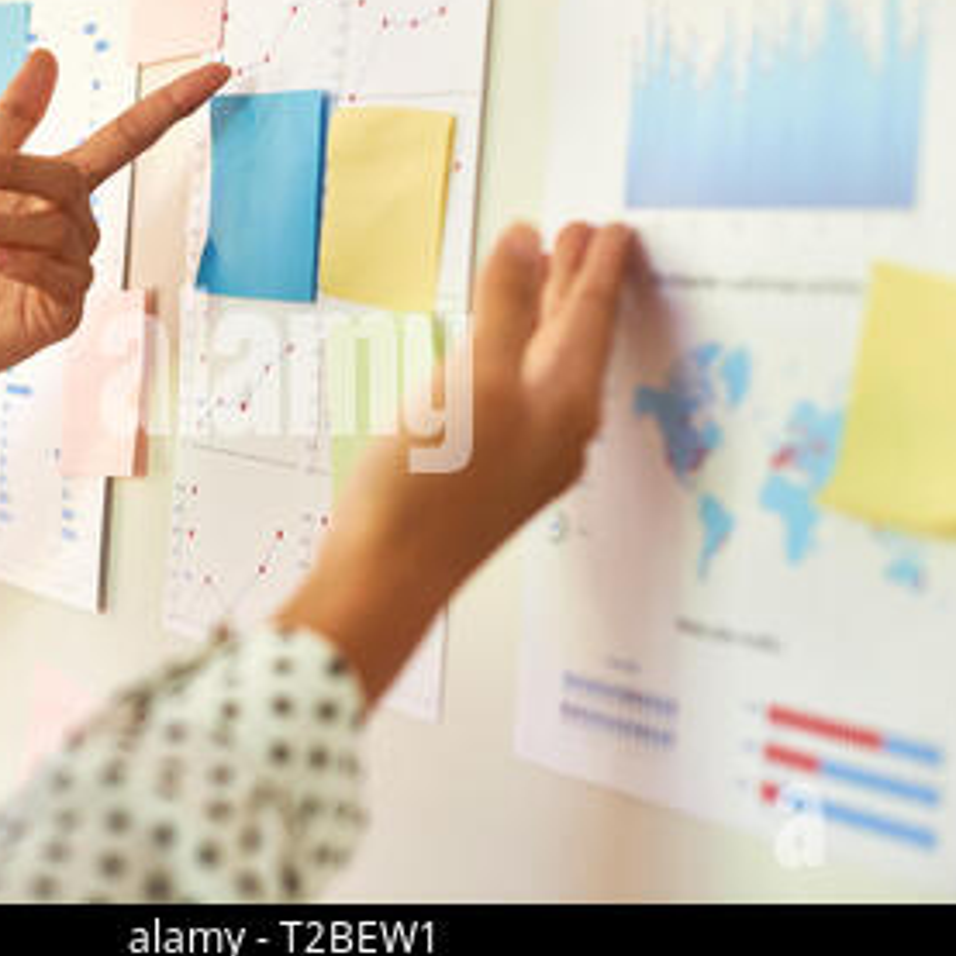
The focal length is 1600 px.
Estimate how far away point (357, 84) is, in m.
0.590
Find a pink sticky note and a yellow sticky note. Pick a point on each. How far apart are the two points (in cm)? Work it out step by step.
Pink sticky note: at (105, 388), depth ≈ 69.1 cm
Yellow sticky note: at (940, 408), depth ≈ 46.3 cm
Offset across the image ≈ 26.8 cm
Depth offset = 69.1 - 46.3 = 22.8 cm
Total distance = √(offset across the image² + depth offset²) = √(26.8² + 22.8²) = 35.2 cm
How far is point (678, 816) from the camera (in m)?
0.519
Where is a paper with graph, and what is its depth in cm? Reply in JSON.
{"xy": [274, 346], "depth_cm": 61.8}
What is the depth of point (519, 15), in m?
0.549
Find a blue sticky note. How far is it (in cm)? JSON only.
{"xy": [264, 194], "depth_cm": 61.9}
